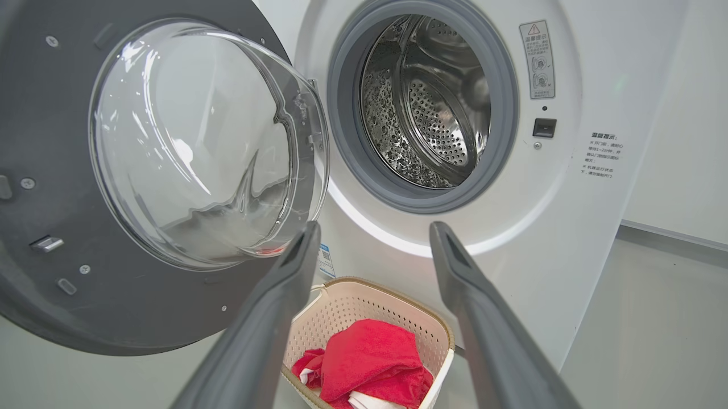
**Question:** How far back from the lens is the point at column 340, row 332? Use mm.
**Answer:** 531

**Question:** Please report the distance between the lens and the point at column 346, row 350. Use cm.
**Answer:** 47.6

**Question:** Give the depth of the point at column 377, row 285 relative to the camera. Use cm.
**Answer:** 55.9

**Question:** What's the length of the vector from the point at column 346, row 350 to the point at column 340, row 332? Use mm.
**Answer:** 57

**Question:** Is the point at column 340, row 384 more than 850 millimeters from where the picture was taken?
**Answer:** No

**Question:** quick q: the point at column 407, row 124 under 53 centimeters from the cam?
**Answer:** No

